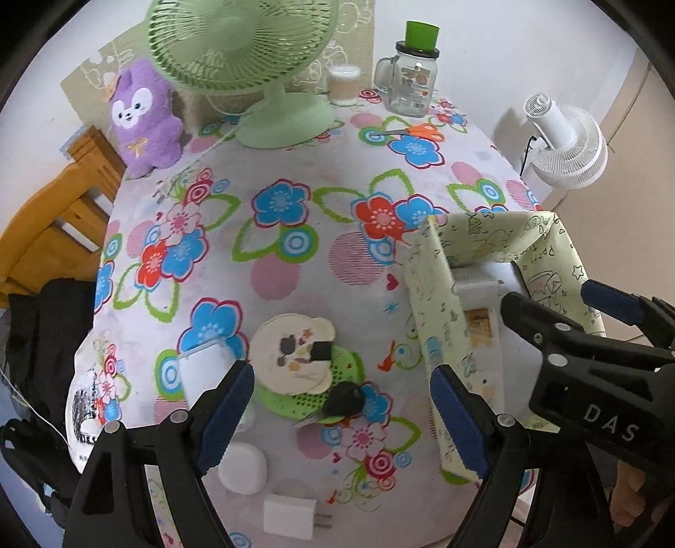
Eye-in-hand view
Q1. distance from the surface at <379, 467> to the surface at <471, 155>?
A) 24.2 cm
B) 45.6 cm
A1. B)

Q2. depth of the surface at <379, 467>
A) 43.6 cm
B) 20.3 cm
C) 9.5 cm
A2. B)

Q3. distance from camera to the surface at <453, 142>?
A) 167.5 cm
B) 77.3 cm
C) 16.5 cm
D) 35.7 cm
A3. D)

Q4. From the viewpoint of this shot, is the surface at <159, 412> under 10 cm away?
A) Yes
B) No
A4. B)

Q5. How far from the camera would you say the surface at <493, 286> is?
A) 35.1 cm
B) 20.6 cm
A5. B)

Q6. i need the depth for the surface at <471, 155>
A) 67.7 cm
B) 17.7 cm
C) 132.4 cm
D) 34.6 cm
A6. D)

